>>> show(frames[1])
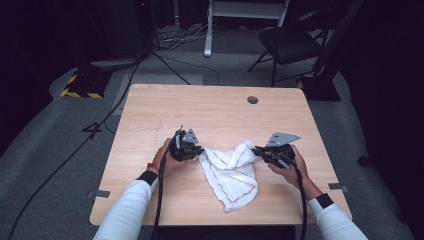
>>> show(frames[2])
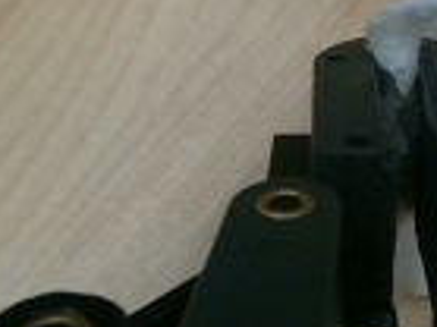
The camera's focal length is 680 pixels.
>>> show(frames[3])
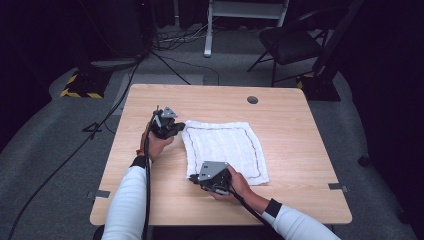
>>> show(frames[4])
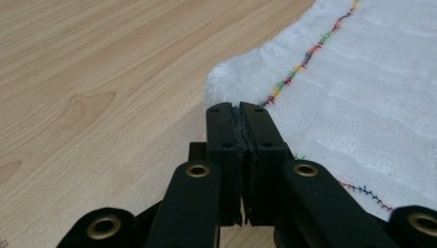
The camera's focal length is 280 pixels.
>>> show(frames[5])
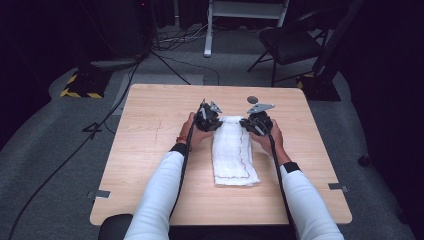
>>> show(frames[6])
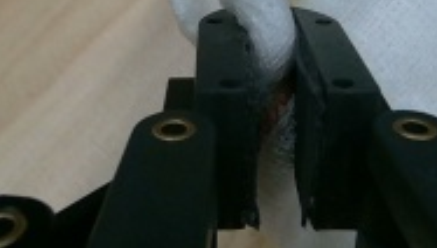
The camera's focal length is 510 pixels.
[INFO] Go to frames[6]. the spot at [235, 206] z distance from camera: 8.4 cm
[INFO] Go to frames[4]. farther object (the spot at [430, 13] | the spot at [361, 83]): the spot at [430, 13]
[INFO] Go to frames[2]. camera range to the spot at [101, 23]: 14.9 cm
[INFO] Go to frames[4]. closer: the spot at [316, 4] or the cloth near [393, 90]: the cloth near [393, 90]
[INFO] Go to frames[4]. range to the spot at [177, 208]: 6.3 cm
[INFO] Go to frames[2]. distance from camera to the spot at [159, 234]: 12.9 cm
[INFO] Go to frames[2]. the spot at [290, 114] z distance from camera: 13.3 cm
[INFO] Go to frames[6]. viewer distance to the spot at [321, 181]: 8.3 cm
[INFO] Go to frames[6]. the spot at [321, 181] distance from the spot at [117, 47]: 10.1 cm
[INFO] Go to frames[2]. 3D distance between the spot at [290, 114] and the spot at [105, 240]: 4.1 cm
